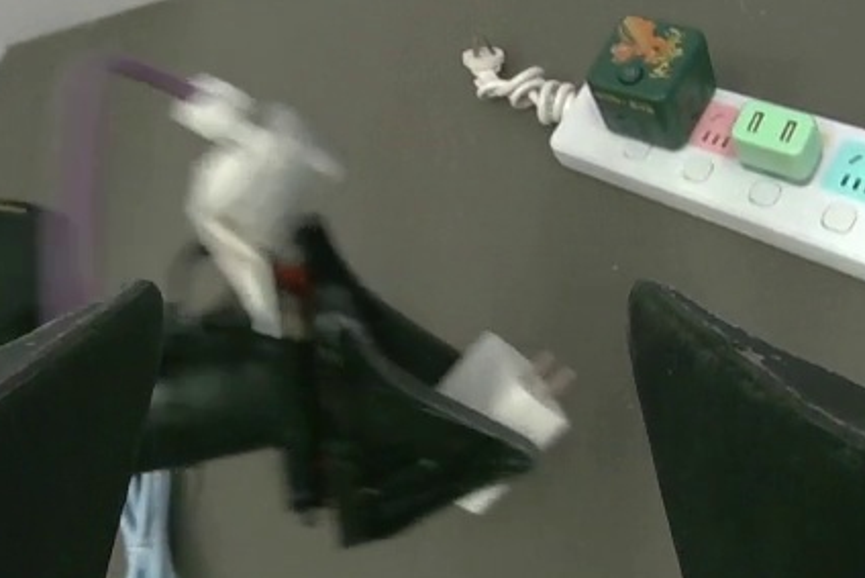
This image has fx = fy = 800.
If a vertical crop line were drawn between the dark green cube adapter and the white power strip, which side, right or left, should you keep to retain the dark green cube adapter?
left

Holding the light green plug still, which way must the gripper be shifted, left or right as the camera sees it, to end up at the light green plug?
right

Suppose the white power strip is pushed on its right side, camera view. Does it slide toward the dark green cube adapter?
yes

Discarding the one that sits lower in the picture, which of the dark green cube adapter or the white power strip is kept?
the dark green cube adapter

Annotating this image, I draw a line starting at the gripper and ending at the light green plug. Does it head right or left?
right

